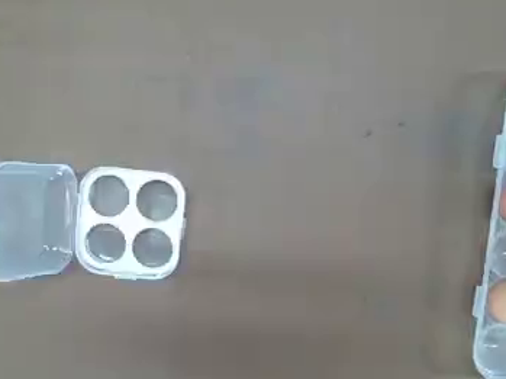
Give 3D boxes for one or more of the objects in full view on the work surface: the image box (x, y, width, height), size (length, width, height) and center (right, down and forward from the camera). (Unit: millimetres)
1. small white egg container: [75, 167, 111, 113]; [105, 102, 31]; [-119, 32, 546] mm

